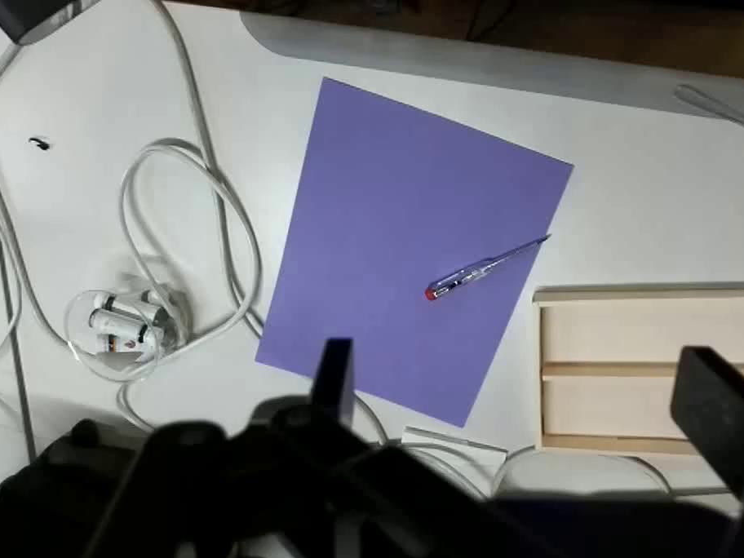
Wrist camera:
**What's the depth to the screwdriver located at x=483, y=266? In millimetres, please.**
Approx. 624 mm

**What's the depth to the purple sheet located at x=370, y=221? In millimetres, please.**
Approx. 633 mm

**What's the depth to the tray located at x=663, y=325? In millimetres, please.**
Approx. 606 mm

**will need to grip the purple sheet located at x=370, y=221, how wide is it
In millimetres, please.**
Approx. 260 mm

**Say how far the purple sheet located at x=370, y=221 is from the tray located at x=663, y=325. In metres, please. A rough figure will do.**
Approx. 0.32 m

